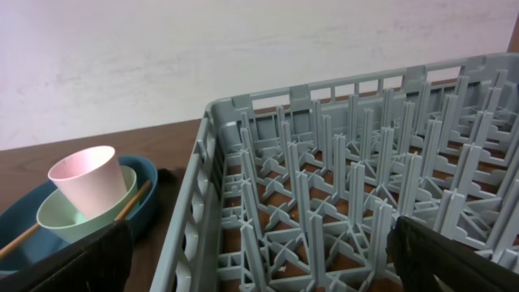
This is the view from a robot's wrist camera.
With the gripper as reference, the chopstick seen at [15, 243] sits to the left.
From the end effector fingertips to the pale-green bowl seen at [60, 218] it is 36.0 centimeters.
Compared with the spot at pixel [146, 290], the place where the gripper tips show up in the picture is higher.
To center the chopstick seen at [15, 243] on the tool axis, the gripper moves 26.5 centimeters to the left and 14.5 centimeters down.
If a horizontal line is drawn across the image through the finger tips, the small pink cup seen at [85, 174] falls above it.
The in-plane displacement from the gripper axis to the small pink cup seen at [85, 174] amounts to 20.0 centimeters to the left and 8.6 centimeters down.
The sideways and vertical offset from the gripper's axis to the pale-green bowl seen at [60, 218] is 25.8 centimeters to the left and 15.7 centimeters down.
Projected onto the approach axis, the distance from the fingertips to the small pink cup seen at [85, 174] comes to 18.8 centimeters.
